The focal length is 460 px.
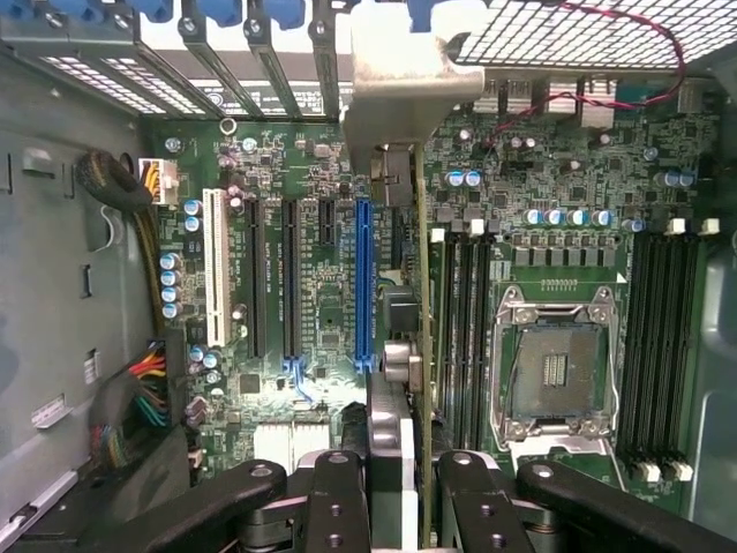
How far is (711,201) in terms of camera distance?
265 mm

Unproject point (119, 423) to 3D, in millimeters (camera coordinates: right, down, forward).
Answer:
(-111, 65, 200)

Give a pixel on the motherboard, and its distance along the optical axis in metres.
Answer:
[323, 219], 0.248 metres

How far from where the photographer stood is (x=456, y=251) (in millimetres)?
260

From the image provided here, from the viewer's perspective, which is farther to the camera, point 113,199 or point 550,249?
point 550,249

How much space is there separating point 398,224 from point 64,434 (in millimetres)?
185

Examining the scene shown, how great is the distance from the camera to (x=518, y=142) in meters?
0.244

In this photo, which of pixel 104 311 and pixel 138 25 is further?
pixel 104 311

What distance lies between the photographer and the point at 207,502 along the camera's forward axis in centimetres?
8.6

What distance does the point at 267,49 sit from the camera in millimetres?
150

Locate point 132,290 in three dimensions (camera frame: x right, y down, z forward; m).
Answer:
(-0.125, 0.007, 0.238)

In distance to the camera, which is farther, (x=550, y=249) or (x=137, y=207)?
(x=550, y=249)

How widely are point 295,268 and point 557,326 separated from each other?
0.157m

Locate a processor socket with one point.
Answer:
(555,370)

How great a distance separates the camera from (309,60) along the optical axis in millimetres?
161

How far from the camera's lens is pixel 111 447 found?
0.643 feet

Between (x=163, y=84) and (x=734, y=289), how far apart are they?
31.3 centimetres

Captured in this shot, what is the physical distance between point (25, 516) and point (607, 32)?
0.280m

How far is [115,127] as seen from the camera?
0.220 metres
